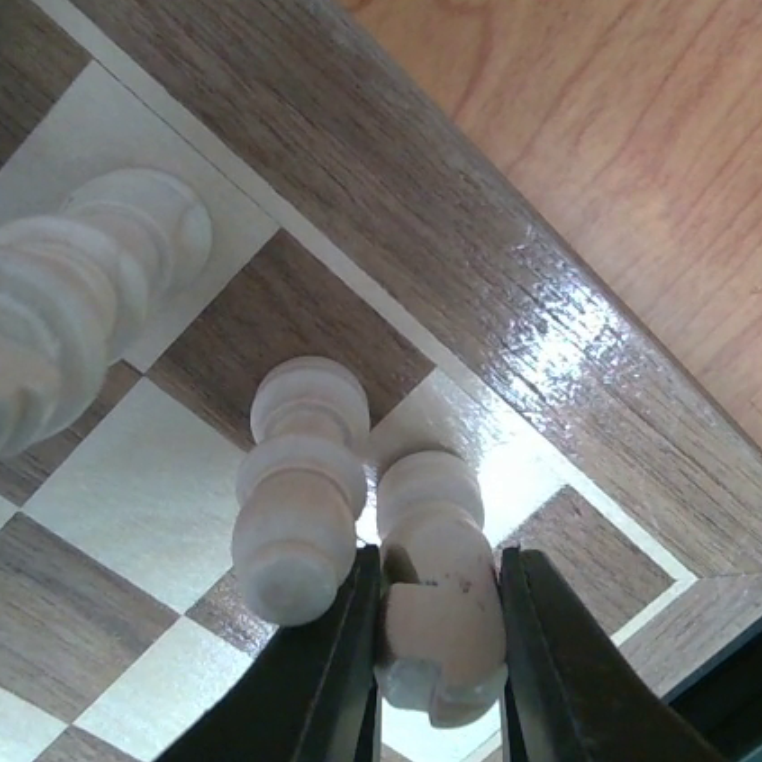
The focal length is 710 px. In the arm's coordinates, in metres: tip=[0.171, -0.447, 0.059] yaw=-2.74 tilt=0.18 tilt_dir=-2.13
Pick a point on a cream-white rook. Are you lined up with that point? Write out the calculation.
Cream-white rook: at (442, 671)
Where the gripper would land: (443, 590)
Offset right in the picture ≈ -0.002 m
Offset up in the picture ≈ 0.002 m
Picture right, in the arm's axes = (cos(yaw), sin(yaw)) = (cos(-2.74), sin(-2.74)) = (-0.920, -0.391)
Picture up, in the arm's axes = (-sin(yaw), cos(yaw)) = (0.391, -0.920)
Move = offset right × picture right + offset up × picture up = -0.002 × (-0.920, -0.391) + 0.002 × (0.391, -0.920) = (0.003, -0.001) m
New position = tip + move = (0.171, -0.447) + (0.003, -0.001) = (0.174, -0.448) m
Distance to move = √(0.003² + (-0.001)²) = 0.003 m
Lined up (within 0.02 m)? 0.003 < 0.02, so yes
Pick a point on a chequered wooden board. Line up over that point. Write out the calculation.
Chequered wooden board: at (58, 620)
Where the gripper would land: (443, 590)
Offset right in the picture ≈ -0.060 m
Offset up in the picture ≈ -0.017 m
Picture right, in the arm's axes = (cos(yaw), sin(yaw)) = (cos(-2.74), sin(-2.74)) = (-0.920, -0.391)
Picture up, in the arm's axes = (-sin(yaw), cos(yaw)) = (0.391, -0.920)
Move = offset right × picture right + offset up × picture up = -0.060 × (-0.920, -0.391) + (-0.017) × (0.391, -0.920) = (0.049, 0.039) m
New position = tip + move = (0.171, -0.447) + (0.049, 0.039) = (0.220, -0.408) m
Distance to move = √(0.049² + 0.039²) = 0.063 m
Lined up before the move (within 0.02 m)? 0.063 ≥ 0.02, so no
